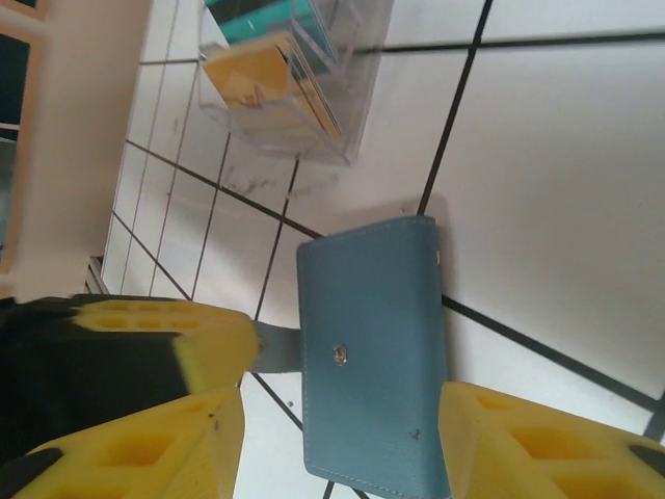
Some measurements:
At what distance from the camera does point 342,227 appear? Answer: 21.3 centimeters
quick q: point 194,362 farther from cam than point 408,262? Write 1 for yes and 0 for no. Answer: 0
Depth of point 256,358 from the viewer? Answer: 16.9 centimeters
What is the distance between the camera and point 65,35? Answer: 52.8 centimeters
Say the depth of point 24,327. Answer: 13.5 centimeters
